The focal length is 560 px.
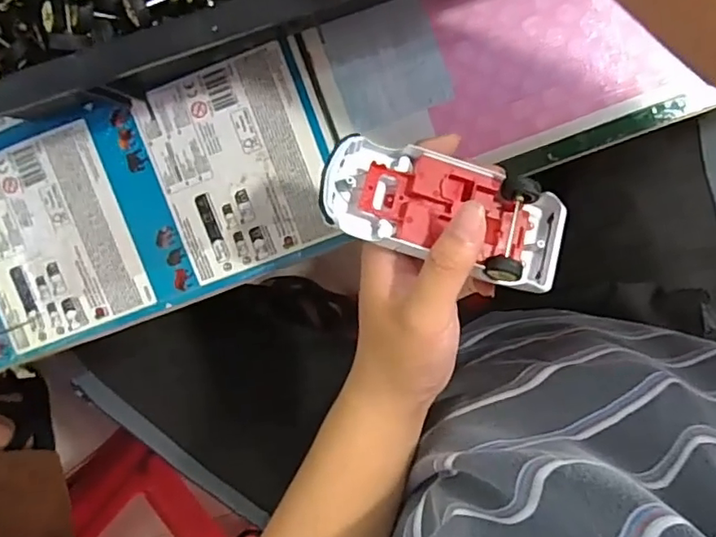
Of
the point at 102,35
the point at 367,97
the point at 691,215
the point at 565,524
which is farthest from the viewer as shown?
the point at 691,215

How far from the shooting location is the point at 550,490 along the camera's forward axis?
254 mm

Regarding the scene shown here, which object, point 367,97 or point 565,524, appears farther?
point 367,97

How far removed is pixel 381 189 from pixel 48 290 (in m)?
0.249

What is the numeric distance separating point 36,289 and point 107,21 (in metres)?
0.194

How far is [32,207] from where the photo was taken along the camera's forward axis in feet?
1.266

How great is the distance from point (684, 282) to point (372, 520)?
310 millimetres

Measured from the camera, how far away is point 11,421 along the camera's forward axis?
1.008m

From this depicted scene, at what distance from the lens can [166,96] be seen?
1.235ft

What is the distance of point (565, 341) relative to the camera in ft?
1.213

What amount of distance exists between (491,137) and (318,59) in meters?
0.124

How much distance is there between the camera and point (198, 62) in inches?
14.56

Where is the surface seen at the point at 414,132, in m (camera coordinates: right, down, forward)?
(0.037, -0.090, 0.371)

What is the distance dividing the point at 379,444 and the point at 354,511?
0.042 m

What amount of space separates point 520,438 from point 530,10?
263 mm

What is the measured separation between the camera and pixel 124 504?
0.898m

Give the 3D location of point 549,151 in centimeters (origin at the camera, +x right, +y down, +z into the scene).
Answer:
(12.6, -7.7, 37.0)

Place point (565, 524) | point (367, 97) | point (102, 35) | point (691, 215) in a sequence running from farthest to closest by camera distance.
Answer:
1. point (691, 215)
2. point (367, 97)
3. point (102, 35)
4. point (565, 524)

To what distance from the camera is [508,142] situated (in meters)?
0.373

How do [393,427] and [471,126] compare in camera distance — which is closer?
[393,427]

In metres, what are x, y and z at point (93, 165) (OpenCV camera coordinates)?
(-0.180, -0.070, 0.384)

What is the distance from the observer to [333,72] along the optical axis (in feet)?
1.216

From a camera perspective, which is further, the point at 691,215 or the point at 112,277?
the point at 691,215
